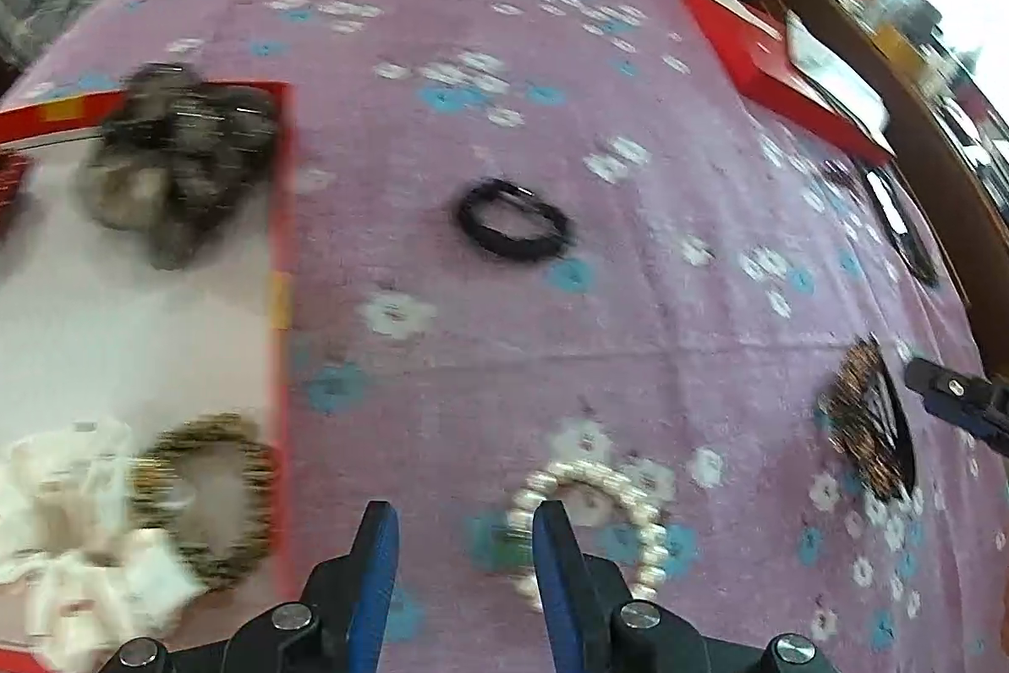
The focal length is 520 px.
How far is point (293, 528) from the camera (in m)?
0.175
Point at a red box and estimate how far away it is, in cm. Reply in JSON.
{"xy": [750, 47], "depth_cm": 39.3}
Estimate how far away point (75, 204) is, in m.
0.191
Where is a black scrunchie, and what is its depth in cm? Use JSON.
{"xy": [524, 250], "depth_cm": 24.3}
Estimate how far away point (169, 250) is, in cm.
18.5
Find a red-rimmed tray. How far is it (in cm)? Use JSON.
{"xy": [149, 349], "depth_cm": 18.0}
